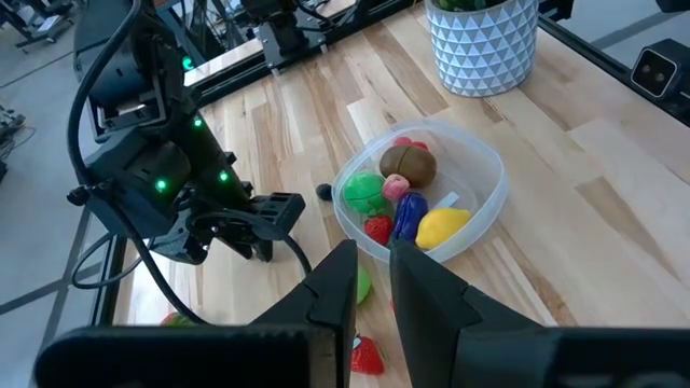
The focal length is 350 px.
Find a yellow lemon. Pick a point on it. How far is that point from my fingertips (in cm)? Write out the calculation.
Where the fingertips would meet: pixel (380, 258), depth ≈ 11.0 cm
Yellow lemon: pixel (444, 221), depth ≈ 33.0 cm
Forward = object depth - fingertip depth = 33.0 - 11.0 = 22.0 cm
Right of the fingertips ≈ 8.2 cm
Down from the fingertips ≈ 0.4 cm
Straight-line distance = sqrt(forward^2 + right^2 + down^2) = sqrt(22.0^2 + 8.2^2 + 0.4^2) = 23.5 cm
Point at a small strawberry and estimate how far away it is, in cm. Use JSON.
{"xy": [368, 364], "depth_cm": 31.4}
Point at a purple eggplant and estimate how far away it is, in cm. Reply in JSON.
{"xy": [413, 208], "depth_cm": 36.6}
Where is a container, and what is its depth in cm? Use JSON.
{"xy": [470, 172], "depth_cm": 41.6}
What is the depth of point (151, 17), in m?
0.268
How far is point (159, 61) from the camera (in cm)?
26.7
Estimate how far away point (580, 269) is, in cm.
31.7
